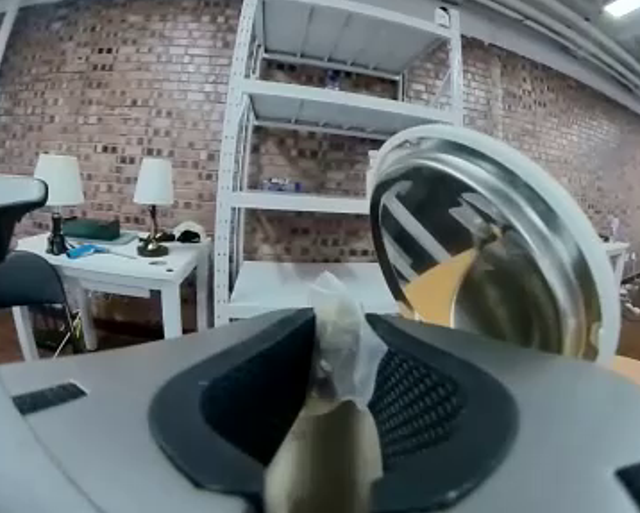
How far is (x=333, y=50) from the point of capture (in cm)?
117.3

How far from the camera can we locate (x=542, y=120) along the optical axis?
1.637m

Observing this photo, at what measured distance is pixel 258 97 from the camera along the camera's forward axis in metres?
0.894

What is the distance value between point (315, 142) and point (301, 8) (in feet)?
2.507

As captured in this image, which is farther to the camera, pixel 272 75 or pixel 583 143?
pixel 583 143

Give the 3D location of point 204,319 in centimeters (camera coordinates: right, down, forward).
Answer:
(-60.9, 34.9, 144.1)

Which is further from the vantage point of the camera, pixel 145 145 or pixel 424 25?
pixel 145 145

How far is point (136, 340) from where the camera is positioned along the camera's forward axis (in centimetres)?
168.8

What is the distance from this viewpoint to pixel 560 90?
1.581 m

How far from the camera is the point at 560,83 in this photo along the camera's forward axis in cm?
156.4

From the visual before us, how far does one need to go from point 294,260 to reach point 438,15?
152.7 cm

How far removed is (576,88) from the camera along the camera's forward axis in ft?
5.233

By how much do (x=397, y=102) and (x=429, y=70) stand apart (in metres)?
0.946

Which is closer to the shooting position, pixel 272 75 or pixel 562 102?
pixel 272 75

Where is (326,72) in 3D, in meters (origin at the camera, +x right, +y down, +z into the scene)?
(0.023, -1.096, 1.373)

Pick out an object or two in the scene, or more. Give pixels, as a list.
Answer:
- teapot (492, 263)

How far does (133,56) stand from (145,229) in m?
1.093

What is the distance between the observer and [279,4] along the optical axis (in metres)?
0.776
